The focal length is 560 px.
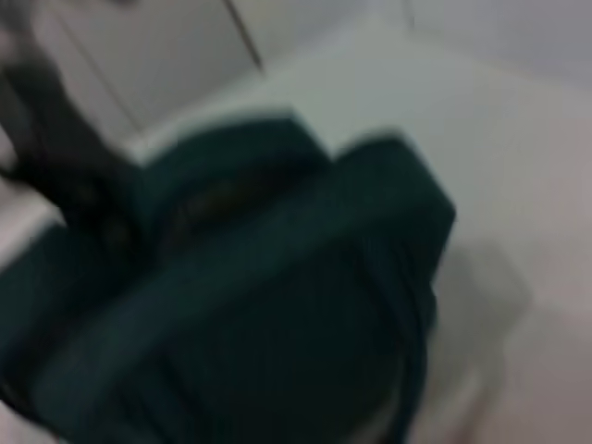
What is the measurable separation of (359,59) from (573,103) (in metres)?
0.273

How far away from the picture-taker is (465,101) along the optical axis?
0.554m

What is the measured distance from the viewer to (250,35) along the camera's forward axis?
1.417m

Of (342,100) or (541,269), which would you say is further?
(342,100)

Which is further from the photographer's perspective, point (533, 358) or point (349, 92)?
point (349, 92)

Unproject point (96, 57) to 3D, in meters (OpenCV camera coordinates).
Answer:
(-0.506, -0.411, 1.392)

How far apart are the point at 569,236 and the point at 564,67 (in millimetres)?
204

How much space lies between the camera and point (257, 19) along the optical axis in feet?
4.130

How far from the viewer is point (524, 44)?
0.558m

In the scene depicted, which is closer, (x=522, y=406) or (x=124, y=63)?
(x=522, y=406)

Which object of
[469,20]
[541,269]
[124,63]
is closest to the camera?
[541,269]

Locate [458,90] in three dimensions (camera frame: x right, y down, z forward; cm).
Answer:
(15.9, -13.7, 57.2)

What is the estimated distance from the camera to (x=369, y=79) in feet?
2.135

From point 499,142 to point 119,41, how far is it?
1.152 m

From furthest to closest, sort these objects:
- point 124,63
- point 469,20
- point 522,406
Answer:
point 124,63
point 469,20
point 522,406

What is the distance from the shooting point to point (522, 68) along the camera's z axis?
0.555 m

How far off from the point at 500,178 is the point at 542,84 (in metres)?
0.131

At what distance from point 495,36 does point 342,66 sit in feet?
0.601

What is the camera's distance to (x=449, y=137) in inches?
20.59

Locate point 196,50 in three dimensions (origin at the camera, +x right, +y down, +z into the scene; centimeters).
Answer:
(-27.3, -45.0, 145.4)

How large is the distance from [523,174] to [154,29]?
3.846ft

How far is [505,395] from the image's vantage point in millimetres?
343

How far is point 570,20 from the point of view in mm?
492
